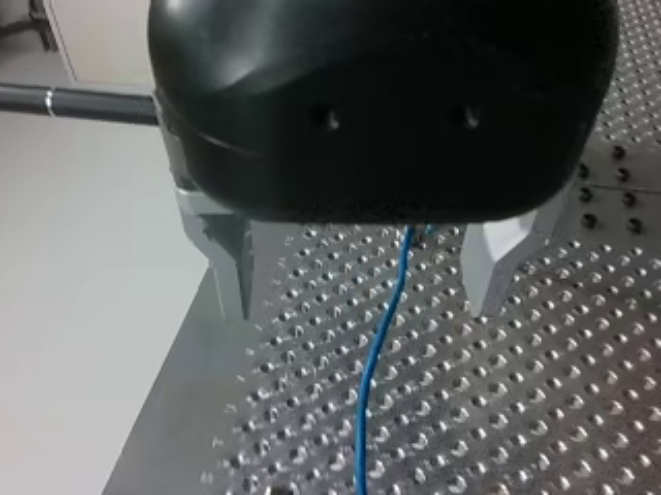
### Given 30 inches, is the spot at pixel (286,442) nearer the camera than that?
Yes.

### Given 100 inches, is the spot at pixel (60,372) nearer the camera than that?
Yes.

### Given 30 inches, is the spot at pixel (335,357) nearer the camera than that?
Yes.

### Given 8.8 inches, is the spot at pixel (368,473) nearer the camera than that?
No.

